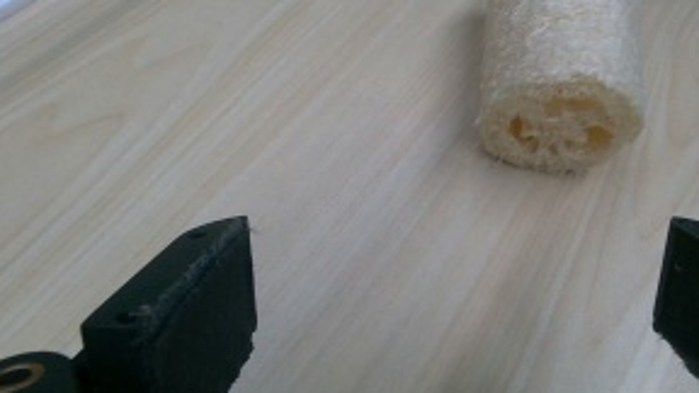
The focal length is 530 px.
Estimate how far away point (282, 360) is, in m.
0.14
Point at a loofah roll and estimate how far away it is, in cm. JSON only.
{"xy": [561, 86], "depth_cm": 13.9}
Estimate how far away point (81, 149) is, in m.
0.17
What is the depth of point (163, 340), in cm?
6.5
